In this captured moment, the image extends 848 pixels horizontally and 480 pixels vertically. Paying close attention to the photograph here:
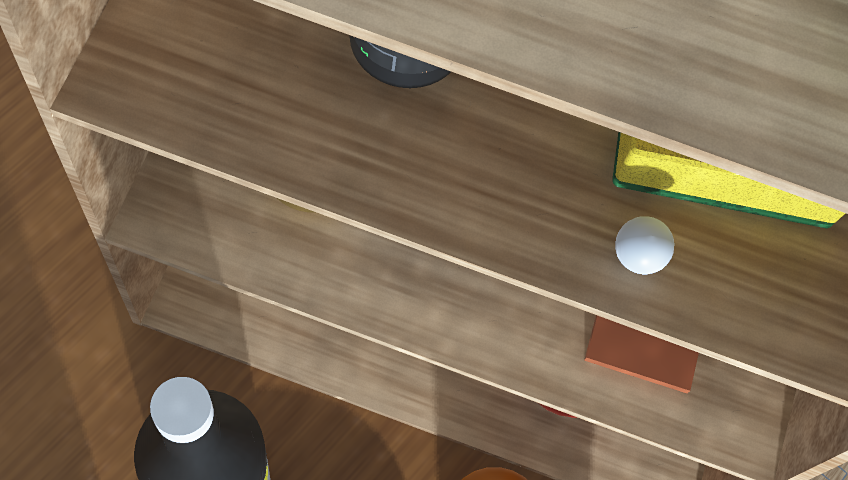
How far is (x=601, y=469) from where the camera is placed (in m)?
0.908

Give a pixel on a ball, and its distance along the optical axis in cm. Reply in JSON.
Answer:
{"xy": [644, 245], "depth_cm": 56.6}

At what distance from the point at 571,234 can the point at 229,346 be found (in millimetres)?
400

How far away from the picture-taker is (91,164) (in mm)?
682

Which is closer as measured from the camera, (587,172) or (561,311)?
(587,172)

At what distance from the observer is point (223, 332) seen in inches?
36.23

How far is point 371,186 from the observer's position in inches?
23.38

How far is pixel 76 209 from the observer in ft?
3.129

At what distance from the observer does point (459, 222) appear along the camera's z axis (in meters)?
0.591

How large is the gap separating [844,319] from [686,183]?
0.337 feet

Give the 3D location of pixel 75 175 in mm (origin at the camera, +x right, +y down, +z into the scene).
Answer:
(-193, -36, 667)

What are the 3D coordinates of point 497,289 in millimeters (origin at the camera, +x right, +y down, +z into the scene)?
(47, 32, 767)

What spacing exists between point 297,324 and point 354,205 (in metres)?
0.354

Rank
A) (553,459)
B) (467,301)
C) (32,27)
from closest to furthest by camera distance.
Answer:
(32,27) → (467,301) → (553,459)

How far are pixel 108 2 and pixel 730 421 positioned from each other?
0.443 metres

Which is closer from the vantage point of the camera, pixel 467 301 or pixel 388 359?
pixel 467 301

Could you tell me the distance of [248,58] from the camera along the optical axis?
61.4 cm

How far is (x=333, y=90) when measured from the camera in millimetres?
611
